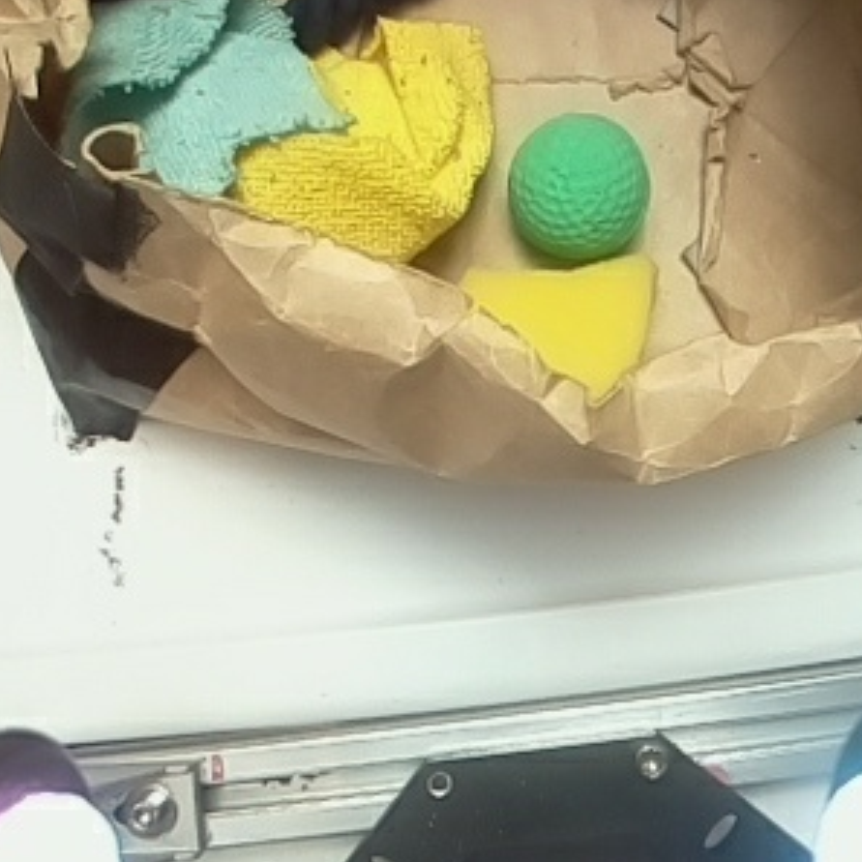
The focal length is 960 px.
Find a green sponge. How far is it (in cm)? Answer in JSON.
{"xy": [581, 190], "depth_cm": 26.0}
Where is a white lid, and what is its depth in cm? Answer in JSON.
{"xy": [518, 584], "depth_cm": 27.8}
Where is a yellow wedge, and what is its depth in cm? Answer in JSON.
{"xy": [570, 320], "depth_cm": 26.0}
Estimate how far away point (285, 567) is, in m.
0.28
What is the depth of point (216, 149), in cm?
23.3
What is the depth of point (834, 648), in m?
0.28
